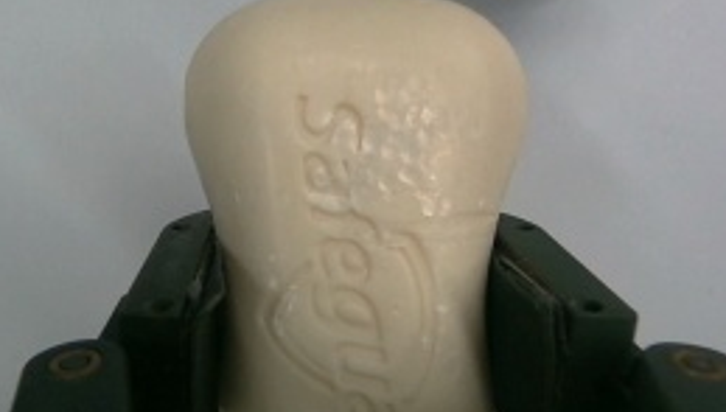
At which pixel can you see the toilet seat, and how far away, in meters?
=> I'd need a view that shows the toilet seat, and this one doesn't.
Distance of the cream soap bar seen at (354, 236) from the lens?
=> 0.080 m
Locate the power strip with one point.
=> The camera can't see the power strip from here.
